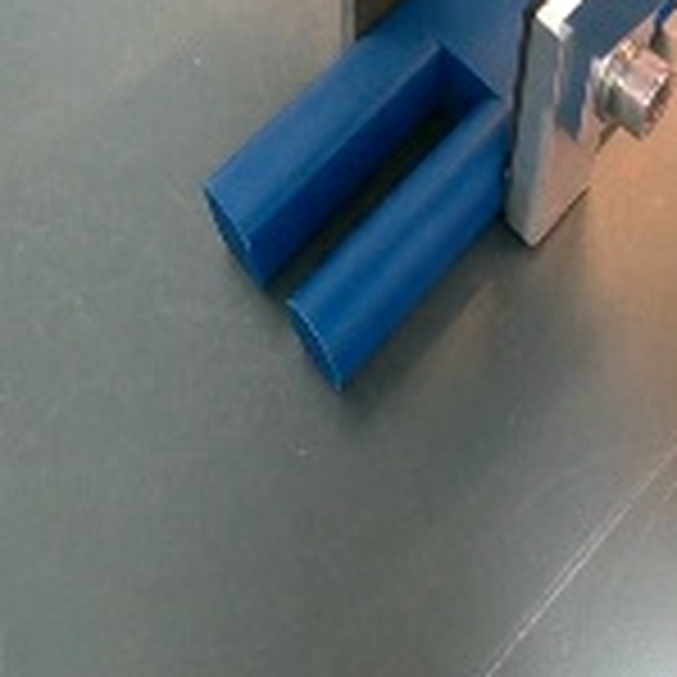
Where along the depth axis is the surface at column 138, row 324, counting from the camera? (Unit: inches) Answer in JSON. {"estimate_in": 5.6}
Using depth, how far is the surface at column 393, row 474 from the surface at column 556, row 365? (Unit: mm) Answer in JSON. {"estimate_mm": 33}
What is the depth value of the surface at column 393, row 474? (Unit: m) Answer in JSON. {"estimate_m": 0.124}
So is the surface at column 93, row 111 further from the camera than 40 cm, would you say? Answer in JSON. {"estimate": false}
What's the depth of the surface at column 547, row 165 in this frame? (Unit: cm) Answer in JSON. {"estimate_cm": 12.3}
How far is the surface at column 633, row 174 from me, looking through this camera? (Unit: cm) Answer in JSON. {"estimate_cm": 13.8}
